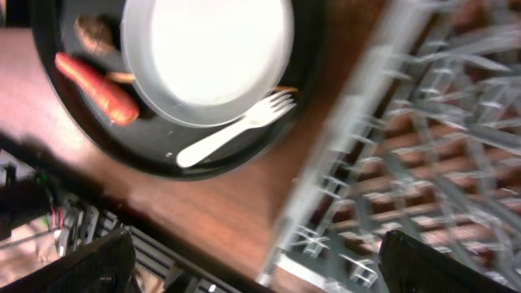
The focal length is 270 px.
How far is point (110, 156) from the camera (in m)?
0.341
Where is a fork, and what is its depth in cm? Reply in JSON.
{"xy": [273, 106], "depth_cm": 27.7}
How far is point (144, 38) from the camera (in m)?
0.305
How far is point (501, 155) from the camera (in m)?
0.228
